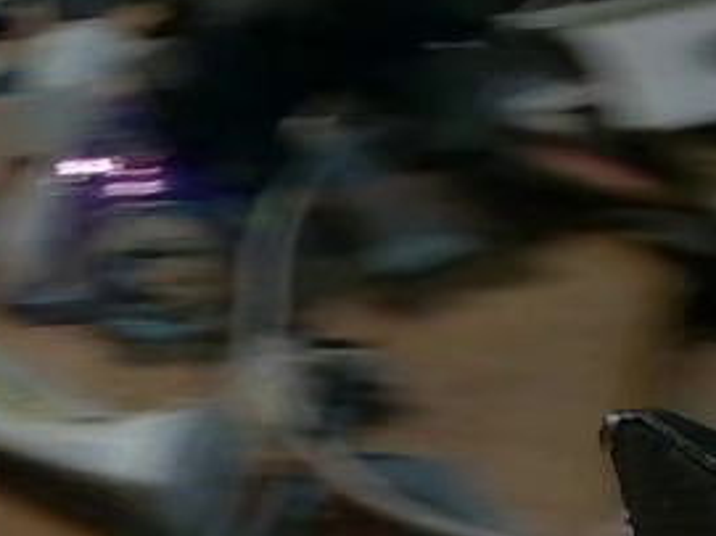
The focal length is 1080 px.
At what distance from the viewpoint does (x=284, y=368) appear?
29.2cm

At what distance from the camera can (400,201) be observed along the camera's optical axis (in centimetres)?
36.3

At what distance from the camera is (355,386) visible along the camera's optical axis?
30.0cm

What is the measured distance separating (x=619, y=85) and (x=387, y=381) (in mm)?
121

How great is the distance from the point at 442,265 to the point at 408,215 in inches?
0.81

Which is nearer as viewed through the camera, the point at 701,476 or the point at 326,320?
the point at 701,476

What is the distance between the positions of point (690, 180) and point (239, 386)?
5.83 inches

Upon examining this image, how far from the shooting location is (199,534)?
10.20 inches

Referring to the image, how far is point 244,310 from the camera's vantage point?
33.2 cm

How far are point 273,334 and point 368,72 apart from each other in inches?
3.77

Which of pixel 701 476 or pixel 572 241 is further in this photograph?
pixel 572 241

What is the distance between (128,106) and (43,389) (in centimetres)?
11.0

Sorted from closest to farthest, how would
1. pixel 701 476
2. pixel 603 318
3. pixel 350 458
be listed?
pixel 701 476 → pixel 350 458 → pixel 603 318

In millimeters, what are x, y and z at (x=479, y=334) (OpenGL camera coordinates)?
(36, -20, -336)

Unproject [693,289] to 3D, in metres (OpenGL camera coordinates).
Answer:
(0.097, -0.006, -0.338)

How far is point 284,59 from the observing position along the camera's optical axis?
32.9cm

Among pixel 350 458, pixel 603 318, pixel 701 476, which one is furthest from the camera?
pixel 603 318

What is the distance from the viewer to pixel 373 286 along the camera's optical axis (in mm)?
361

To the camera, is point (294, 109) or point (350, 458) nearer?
point (350, 458)

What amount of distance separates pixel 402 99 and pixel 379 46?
19 mm

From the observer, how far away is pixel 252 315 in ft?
1.018

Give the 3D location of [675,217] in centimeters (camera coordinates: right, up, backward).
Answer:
(9.7, 1.5, -35.8)

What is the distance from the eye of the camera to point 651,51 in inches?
14.02
